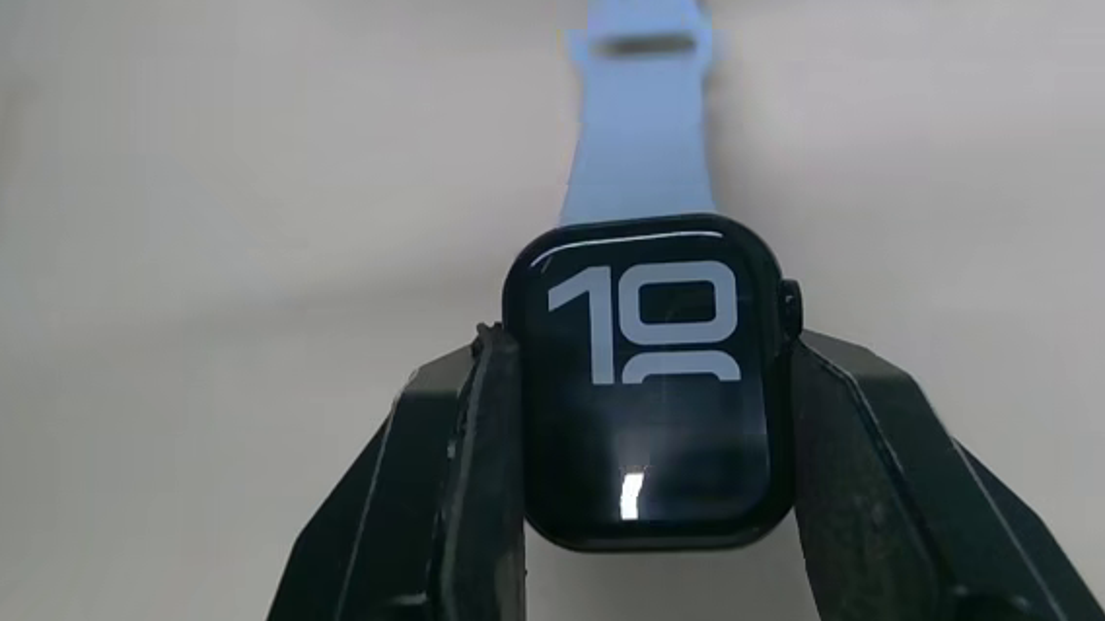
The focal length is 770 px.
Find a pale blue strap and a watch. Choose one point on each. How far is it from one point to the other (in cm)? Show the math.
Pale blue strap: pixel (644, 45), depth: about 15.1 cm
Watch: pixel (654, 316), depth: about 9.5 cm
Difference across the image: about 5.1 cm
Depth difference = 15.1 - 9.5 = 5.6 cm
Straight-line distance = sqrt(difference across the image^2 + depth difference^2) = sqrt(5.1^2 + 5.6^2) = 7.6 cm
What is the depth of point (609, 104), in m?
0.135
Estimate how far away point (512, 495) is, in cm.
8.2
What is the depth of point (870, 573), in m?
0.067
